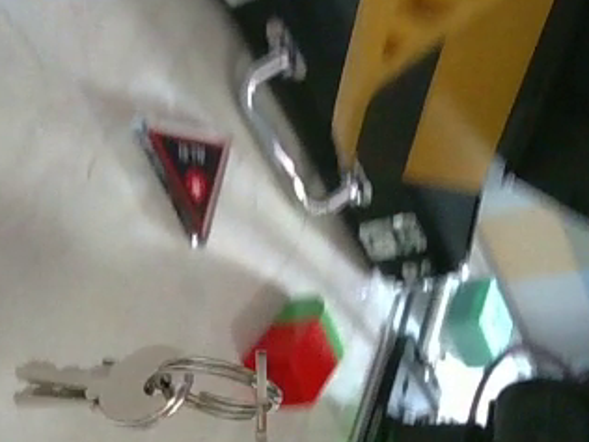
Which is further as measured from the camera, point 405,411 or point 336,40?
point 405,411

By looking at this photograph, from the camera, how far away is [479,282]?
0.636 meters

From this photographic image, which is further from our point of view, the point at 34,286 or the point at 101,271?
the point at 101,271

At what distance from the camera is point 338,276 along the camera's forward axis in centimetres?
48.8

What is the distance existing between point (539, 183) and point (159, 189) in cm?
21.3

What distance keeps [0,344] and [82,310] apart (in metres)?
0.043

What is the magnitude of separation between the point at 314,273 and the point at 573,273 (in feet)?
1.278

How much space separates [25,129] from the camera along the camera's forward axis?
296mm

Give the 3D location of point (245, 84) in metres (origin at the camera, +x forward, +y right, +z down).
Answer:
(0.424, -0.029, -0.078)

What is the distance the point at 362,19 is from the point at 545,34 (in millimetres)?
45

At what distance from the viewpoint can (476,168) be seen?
0.565 feet

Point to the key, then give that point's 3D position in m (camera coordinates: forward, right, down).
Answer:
(118, 386), at (0.308, -0.076, 0.071)

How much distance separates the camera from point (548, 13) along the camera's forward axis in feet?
0.518

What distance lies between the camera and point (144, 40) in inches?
14.59

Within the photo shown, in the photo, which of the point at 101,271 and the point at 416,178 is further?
the point at 101,271

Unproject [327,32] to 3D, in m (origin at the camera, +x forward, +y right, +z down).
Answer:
(0.414, 0.018, -0.104)

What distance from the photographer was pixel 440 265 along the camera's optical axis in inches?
19.67

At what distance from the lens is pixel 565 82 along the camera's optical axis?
0.180 meters
